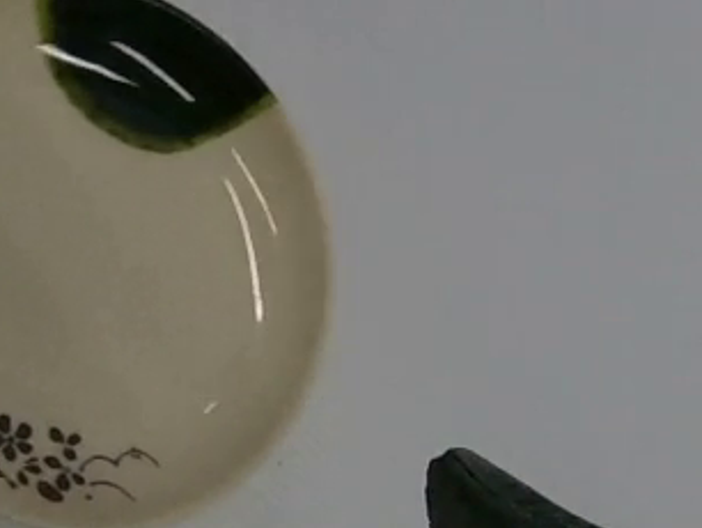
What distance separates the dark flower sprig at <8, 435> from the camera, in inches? 8.8 inches.
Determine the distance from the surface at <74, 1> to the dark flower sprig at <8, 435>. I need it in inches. 4.7 inches.
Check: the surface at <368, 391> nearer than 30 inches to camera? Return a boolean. True
